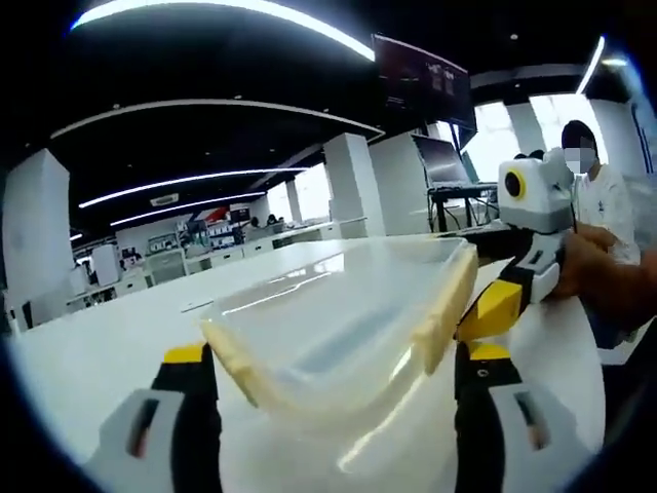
Measured in 3D, the distance from pixel (254, 162) to pixel (451, 304) is 5.4 meters.
Pixel (237, 251) lies at roughly 2.3 meters from the camera.
Relative to the camera, pixel (254, 162) sits at a depth of 4.7 meters.
